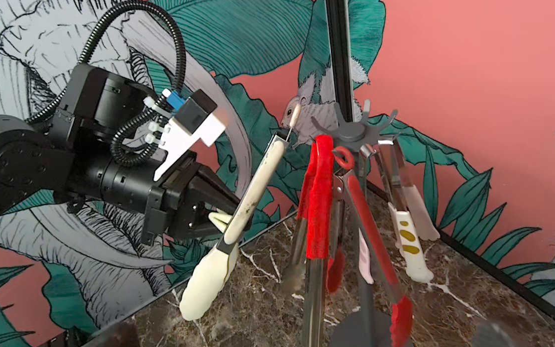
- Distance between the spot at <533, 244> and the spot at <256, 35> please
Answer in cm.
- Approximately 62.4 cm.
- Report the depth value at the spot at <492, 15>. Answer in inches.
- Approximately 18.3 in.
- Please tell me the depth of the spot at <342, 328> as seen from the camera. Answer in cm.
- Approximately 60.7 cm.
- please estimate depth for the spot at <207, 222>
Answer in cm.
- Approximately 38.2 cm.
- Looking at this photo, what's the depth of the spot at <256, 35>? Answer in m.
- Approximately 0.657 m.
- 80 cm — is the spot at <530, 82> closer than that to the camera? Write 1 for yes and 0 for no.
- 1
